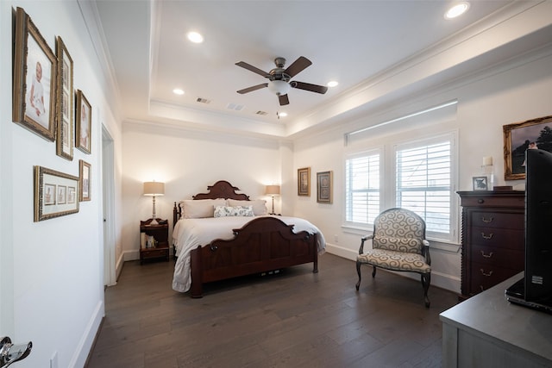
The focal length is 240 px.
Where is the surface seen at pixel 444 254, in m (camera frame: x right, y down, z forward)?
(2.25, 0.95, 3.19)

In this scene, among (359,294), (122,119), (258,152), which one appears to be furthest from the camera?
(258,152)

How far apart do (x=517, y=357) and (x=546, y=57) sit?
312 cm

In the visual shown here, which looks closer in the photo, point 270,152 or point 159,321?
point 159,321

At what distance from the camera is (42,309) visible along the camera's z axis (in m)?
1.14

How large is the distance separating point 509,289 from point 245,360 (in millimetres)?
1738

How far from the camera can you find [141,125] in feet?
15.2

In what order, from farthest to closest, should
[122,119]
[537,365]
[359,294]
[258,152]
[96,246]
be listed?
1. [258,152]
2. [122,119]
3. [359,294]
4. [96,246]
5. [537,365]

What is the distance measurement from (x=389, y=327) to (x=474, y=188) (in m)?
1.87

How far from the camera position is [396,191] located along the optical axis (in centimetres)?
384

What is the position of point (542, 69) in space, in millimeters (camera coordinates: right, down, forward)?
(2670, -1151, 2396)

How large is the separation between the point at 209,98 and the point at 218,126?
79 centimetres

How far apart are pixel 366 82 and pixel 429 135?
119 cm

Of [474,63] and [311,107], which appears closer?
[474,63]

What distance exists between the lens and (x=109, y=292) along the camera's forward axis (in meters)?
3.04

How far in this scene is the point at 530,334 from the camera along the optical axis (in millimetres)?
752

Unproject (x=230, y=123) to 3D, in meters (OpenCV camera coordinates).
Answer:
(-0.96, -1.29, 5.09)

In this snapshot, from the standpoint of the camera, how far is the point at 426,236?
11.2 ft

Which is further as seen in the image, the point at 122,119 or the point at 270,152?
the point at 270,152

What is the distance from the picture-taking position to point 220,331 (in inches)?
87.0

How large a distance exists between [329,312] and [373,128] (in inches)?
123

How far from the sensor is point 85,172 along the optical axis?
76.3 inches

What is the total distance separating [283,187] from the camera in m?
6.07
